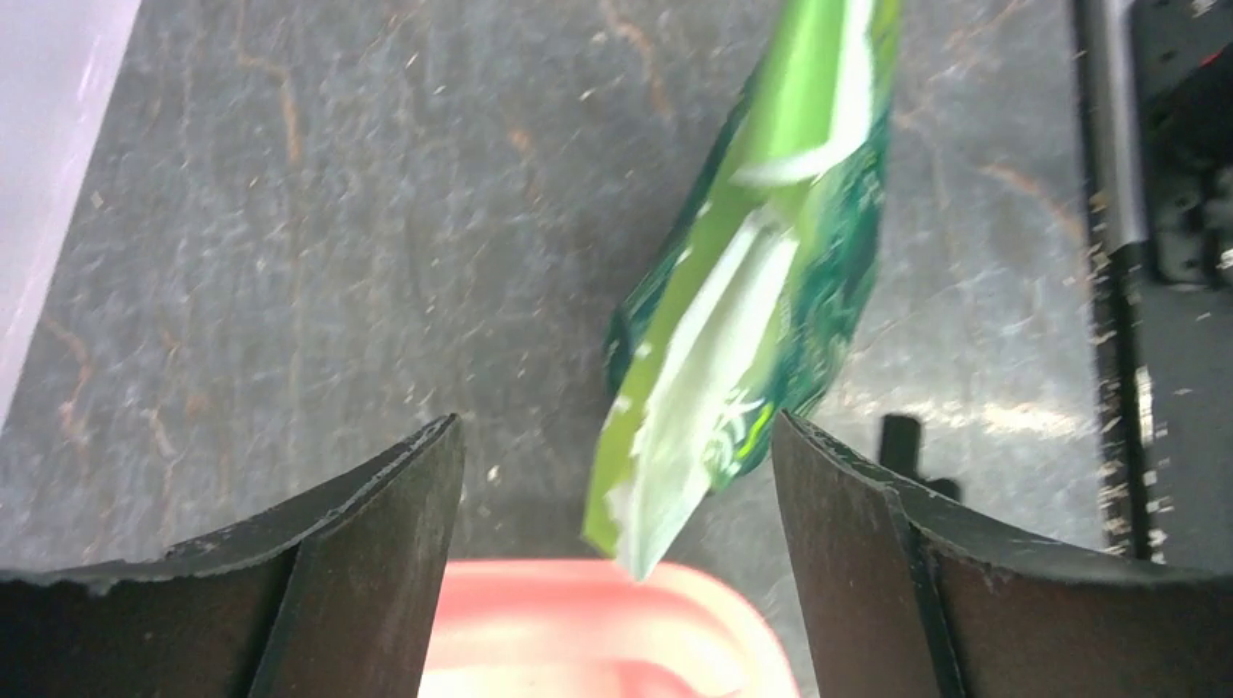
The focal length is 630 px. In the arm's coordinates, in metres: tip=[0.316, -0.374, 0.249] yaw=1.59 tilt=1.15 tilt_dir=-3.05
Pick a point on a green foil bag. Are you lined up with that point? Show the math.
Green foil bag: pixel (733, 323)
Where the gripper would land if lowered straight down: (638, 446)
Error right in the picture ≈ 0.029 m
Error up in the picture ≈ 0.034 m
Picture right, in the arm's axes = (cos(yaw), sin(yaw)) = (cos(1.59), sin(1.59)) = (-0.019, 1.000)
Picture up, in the arm's axes = (-sin(yaw), cos(yaw)) = (-1.000, -0.019)
Move = error right × picture right + error up × picture up = 0.029 × (-0.019, 1.000) + 0.034 × (-1.000, -0.019) = (-0.035, 0.028) m
New position = tip + move = (0.316, -0.374) + (-0.035, 0.028) = (0.281, -0.346) m
Distance to move = √((-0.035)² + 0.028²) = 0.045 m
Lined up (within 0.02 m)? 0.045 ≥ 0.02, so no
